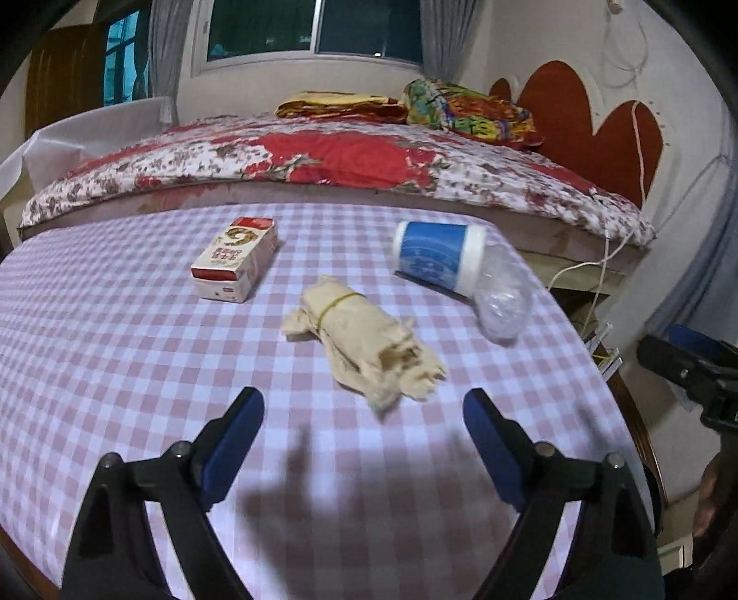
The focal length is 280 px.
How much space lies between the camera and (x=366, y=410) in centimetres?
17.8

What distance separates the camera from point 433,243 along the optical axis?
0.818ft

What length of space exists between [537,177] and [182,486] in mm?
771

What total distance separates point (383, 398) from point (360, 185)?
14.65 inches

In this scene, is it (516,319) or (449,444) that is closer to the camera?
(449,444)

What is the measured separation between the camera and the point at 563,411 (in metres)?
0.18

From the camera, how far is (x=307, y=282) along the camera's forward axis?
271 millimetres

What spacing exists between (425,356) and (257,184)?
0.39 metres

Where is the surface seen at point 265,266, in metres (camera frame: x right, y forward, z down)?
(-0.100, 0.285, -0.051)

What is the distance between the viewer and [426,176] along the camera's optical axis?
1.415ft

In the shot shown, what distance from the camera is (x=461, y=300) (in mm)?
269

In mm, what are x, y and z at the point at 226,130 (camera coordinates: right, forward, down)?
(-361, 581, -496)

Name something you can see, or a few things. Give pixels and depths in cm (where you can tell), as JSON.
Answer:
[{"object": "pink-checked tablecloth", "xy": [116, 369]}, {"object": "red-and-white carton", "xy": [238, 258], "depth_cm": 23.6}, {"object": "blue paper cup", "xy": [438, 254], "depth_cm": 24.8}, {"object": "red floral quilt", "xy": [346, 157], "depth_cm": 42.2}, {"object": "clear plastic bag", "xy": [503, 295]}]

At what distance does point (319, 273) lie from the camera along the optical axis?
0.926ft

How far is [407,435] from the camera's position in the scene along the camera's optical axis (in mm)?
166

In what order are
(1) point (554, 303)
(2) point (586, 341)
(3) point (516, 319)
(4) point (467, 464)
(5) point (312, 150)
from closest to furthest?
1. (4) point (467, 464)
2. (3) point (516, 319)
3. (1) point (554, 303)
4. (5) point (312, 150)
5. (2) point (586, 341)

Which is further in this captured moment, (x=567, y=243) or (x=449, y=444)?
(x=567, y=243)

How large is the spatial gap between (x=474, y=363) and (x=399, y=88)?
2.06m
